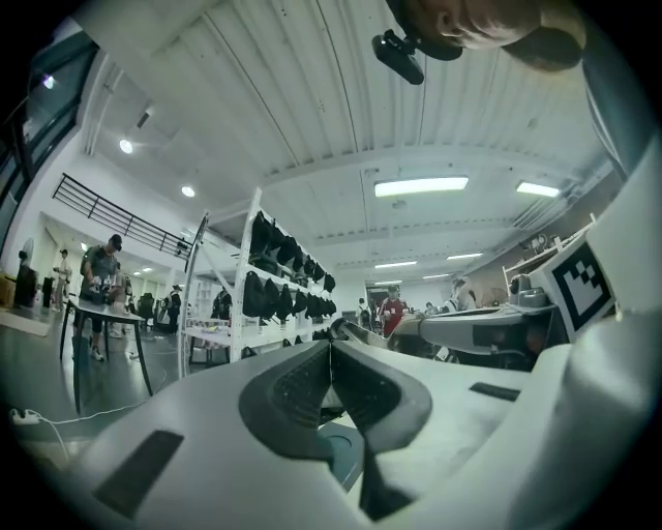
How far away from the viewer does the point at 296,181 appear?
1.847 m

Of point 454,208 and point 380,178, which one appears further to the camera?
point 454,208

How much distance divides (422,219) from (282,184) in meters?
2.814

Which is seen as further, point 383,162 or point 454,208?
point 454,208

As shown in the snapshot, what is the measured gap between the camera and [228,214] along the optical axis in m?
1.067

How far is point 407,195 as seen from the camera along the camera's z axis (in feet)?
7.563

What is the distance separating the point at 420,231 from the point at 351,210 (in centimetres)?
170.5

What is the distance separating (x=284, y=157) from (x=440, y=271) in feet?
17.367

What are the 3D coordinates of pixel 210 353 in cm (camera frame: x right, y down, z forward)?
(-187.8, 141.3, 192.7)

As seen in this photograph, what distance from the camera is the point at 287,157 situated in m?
1.681

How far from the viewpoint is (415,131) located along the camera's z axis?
1.290 metres

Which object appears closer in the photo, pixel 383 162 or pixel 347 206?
pixel 383 162

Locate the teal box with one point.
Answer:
(343, 451)

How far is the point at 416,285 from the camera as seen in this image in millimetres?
4884

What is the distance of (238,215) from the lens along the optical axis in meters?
1.048

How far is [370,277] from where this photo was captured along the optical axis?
197.33 inches

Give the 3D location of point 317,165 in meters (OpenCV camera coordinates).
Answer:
(-0.149, -1.210, 1.718)

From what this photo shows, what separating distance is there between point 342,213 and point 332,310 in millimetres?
1734
